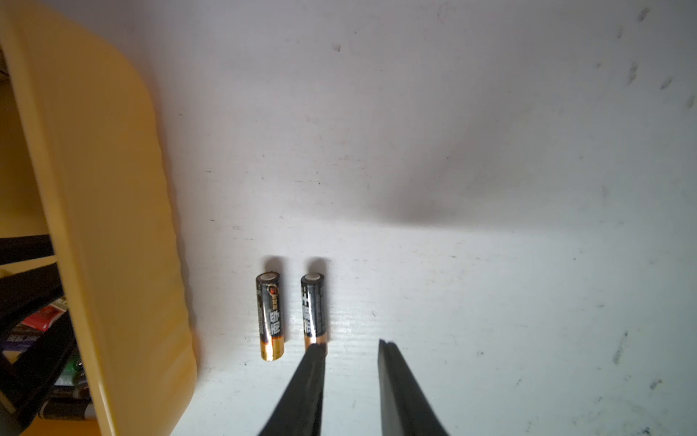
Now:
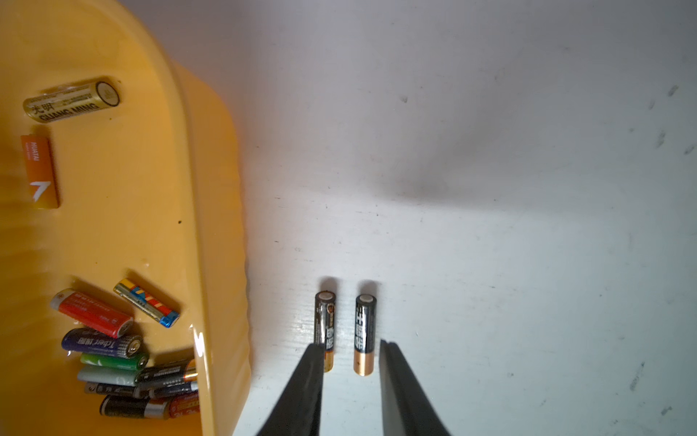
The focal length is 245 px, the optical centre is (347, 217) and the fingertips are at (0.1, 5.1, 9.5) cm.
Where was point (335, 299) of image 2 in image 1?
[279, 279]
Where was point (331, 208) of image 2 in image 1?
[268, 178]
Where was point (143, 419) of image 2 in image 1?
[82, 421]
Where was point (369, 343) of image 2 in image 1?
[317, 326]
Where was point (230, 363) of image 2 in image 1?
[146, 362]
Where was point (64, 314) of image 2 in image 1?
out of view
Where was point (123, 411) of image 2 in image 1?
[62, 414]
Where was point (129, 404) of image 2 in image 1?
[68, 405]
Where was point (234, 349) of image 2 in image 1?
[155, 345]
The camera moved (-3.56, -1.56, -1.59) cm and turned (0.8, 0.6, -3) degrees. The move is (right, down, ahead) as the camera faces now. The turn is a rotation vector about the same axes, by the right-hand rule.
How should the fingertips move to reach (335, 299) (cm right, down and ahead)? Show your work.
In image 1: (279, 279)
Lens distortion: small
With the camera's turn undone = (279, 279) rotated by (-0.8, -0.6, 3) degrees = (273, 279)
Disparity in x = 273 - 335 = -62 px
Pixels from centre = 273 - 347 = -74 px
Depth = (focal length * move right - pixels from centre * move ahead) / disparity = (245 * (-3.56) - (-74) * (-1.59)) / (-62) = (-872.2 - 117.66) / (-62) = -989.86 / (-62) = 16.0 cm
Right of the camera ≈ -0.8 cm
Down from the camera ≈ 5.0 cm
Offset = (right, down, depth) - fingertips = (-0.8, 5.0, 16.0) - (0.1, 5.1, 9.5) = (-0.9, -0.1, 6.5) cm
Between the fingers? no
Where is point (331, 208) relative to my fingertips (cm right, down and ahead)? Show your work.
In image 1: (268, 178)
Lens distortion: small
With the camera's turn undone = (268, 178) rotated by (-0.8, -0.6, 3) degrees = (267, 177)
Disparity in x = 267 - 331 = -64 px
Pixels from centre = 267 - 347 = -80 px
Depth = (focal length * move right - pixels from centre * move ahead) / disparity = (245 * (-3.56) - (-80) * (-1.59)) / (-64) = (-872.2 - 127.2) / (-64) = -999.4 / (-64) = 15.6 cm
Right of the camera = (x - centre x) * depth / focal length = (331 - 347) * 15.6 / 245 = -1.0 cm
Down from the camera = (y - centre y) * depth / focal length = (208 - 217) * 15.6 / 245 = -0.6 cm
Offset = (right, down, depth) - fingertips = (-1.0, -0.6, 15.6) - (0.1, 5.1, 9.5) = (-1.1, -5.7, 6.1) cm
Between the fingers? no
